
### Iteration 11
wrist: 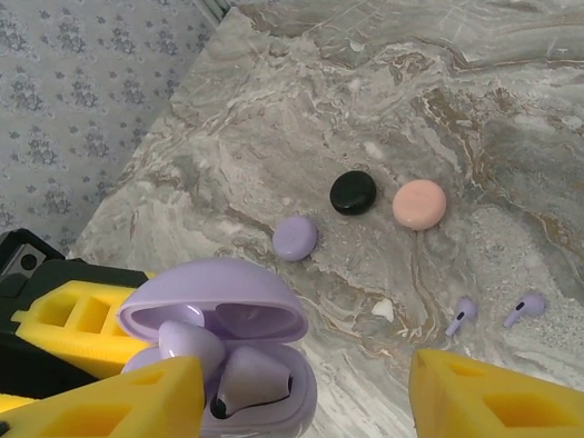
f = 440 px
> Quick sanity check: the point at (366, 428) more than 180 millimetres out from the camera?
Yep.
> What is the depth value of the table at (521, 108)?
~403 millimetres.
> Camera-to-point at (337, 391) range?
~373 millimetres.

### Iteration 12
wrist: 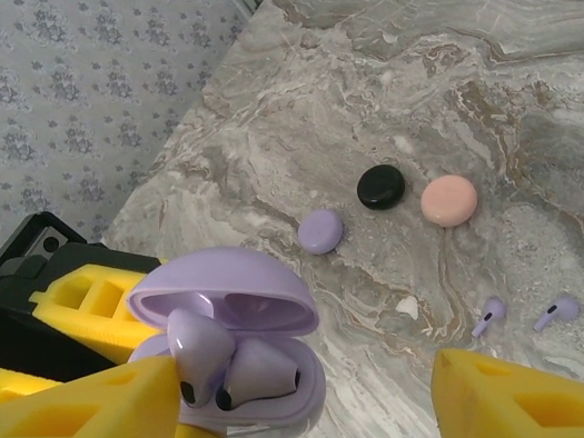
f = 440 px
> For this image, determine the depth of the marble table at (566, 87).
~386 millimetres.

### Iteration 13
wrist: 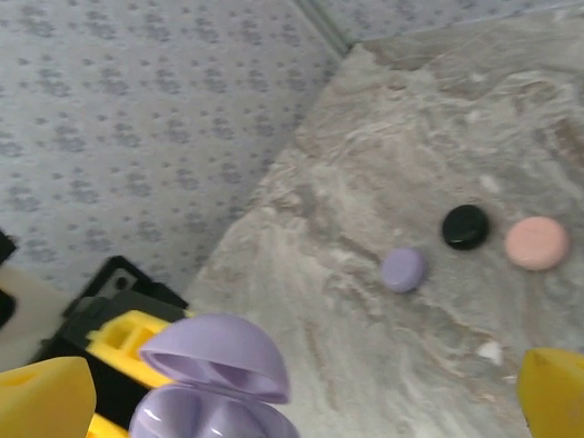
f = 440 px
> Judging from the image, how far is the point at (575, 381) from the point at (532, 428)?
~22 millimetres.
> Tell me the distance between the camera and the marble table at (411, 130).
~587 millimetres.
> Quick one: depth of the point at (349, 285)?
~515 millimetres.

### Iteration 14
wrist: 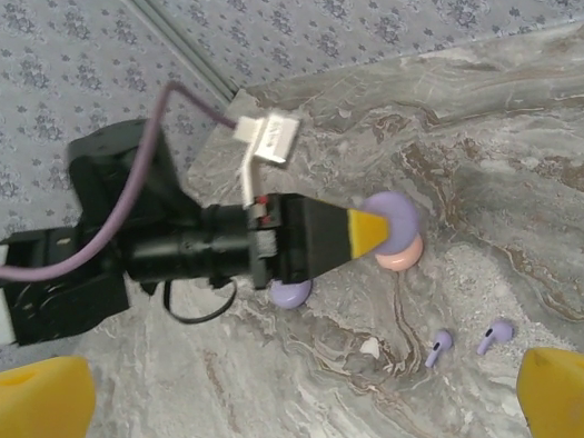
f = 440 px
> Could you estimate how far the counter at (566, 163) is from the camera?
~386 millimetres.
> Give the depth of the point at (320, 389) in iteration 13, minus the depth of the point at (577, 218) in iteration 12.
132 millimetres.
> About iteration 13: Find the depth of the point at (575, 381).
~75 millimetres.

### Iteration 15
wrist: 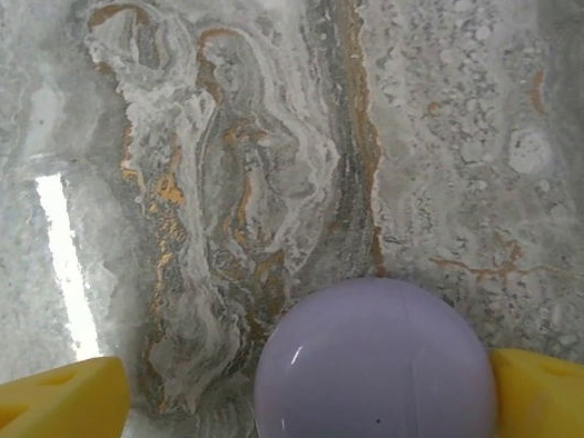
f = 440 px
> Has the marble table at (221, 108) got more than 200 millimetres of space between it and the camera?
Nope.
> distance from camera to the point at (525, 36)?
~97 millimetres.
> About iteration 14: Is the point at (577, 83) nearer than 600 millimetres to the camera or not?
Yep.
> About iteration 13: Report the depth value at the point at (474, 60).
~573 millimetres.
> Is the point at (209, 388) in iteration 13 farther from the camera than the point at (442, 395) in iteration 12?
Yep.
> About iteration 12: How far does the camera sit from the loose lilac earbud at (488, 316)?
~327 millimetres.
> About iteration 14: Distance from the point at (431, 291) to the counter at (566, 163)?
~170 millimetres.
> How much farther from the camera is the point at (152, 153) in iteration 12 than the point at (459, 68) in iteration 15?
705 millimetres.
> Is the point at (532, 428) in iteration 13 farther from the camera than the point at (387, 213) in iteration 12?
Nope.
